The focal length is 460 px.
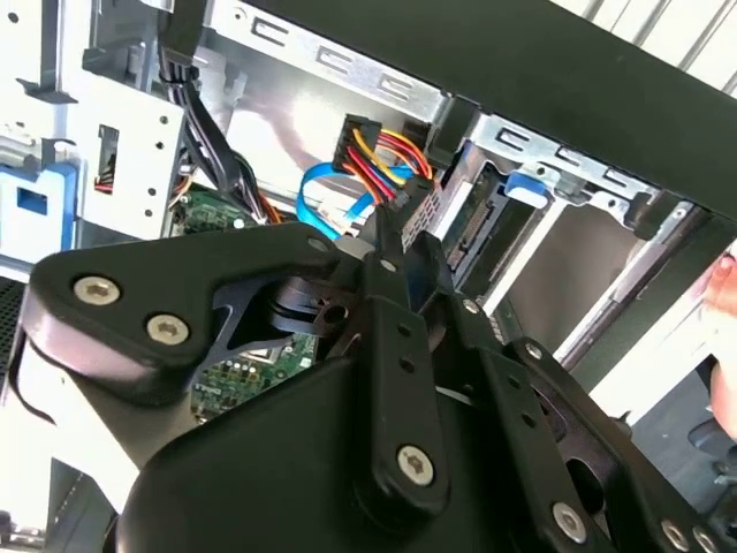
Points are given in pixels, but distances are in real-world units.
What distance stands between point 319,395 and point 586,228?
23.5 centimetres

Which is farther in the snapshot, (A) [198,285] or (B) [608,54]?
(B) [608,54]

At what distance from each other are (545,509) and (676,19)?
1.171 ft

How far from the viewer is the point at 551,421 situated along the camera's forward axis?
0.358ft

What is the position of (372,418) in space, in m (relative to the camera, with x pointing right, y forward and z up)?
(0.001, 0.071, -0.023)

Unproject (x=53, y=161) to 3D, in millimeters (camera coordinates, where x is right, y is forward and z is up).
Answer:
(-121, 173, 43)

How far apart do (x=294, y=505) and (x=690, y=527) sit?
2.96 inches

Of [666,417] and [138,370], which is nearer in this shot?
[138,370]

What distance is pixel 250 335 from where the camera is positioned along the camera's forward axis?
106 millimetres

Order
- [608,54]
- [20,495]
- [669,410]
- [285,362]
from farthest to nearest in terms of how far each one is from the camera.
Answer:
[669,410], [285,362], [20,495], [608,54]

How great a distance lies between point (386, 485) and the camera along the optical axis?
6.1cm

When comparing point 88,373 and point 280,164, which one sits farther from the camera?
point 280,164

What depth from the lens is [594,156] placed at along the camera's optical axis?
0.165 m

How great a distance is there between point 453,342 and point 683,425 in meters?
1.983

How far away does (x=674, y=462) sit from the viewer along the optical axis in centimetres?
176.4

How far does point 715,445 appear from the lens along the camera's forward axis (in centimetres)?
67.5

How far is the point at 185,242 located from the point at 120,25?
12.8 centimetres

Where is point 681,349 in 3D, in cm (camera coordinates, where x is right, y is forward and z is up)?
(31.1, 44.8, -7.6)

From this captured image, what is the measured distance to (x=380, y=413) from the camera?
0.072 meters

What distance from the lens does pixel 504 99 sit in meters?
0.154

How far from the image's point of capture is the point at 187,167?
0.967ft

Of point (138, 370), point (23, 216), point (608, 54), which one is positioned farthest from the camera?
point (23, 216)

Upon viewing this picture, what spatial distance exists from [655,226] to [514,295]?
146 mm
